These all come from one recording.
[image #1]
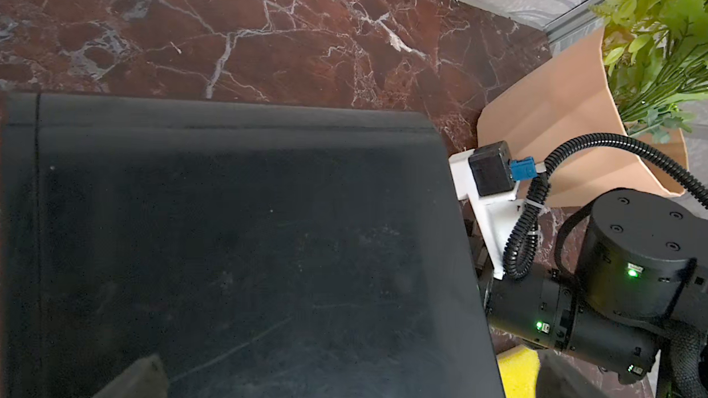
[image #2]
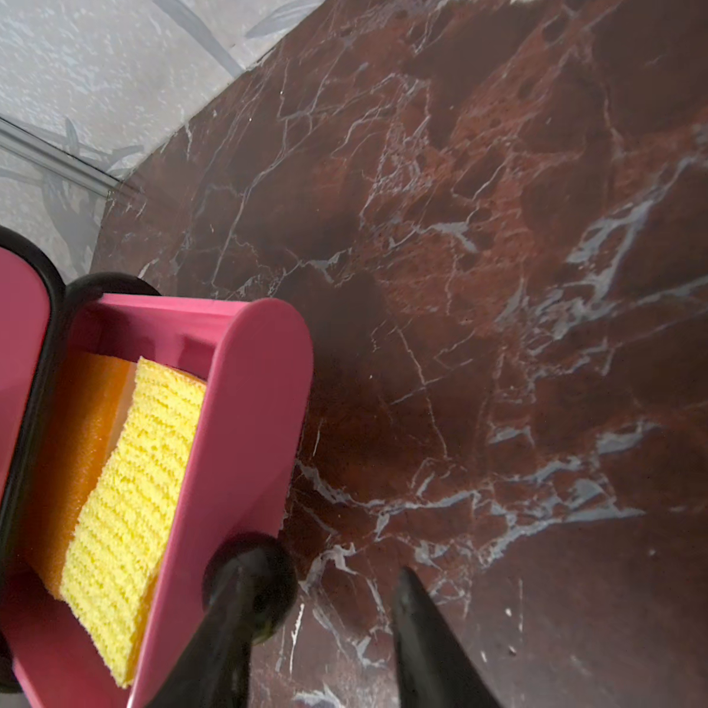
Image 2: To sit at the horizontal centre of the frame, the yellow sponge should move right.
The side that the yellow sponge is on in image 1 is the right.
